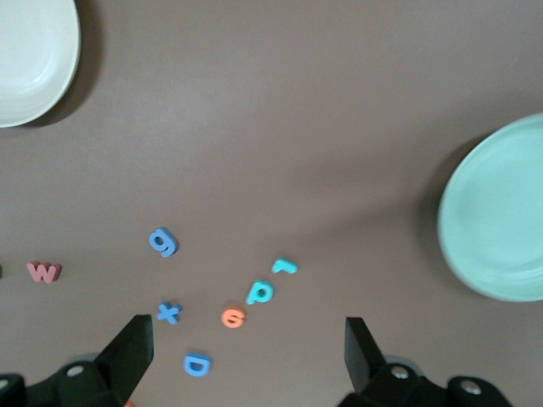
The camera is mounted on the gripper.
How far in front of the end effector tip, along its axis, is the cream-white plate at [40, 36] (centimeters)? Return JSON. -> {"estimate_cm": 19.9}
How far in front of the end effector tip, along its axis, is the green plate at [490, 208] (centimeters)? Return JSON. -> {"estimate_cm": 19.6}
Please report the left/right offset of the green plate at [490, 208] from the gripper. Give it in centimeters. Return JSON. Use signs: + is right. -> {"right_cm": 25.1}
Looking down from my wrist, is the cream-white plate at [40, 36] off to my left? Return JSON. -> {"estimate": true}
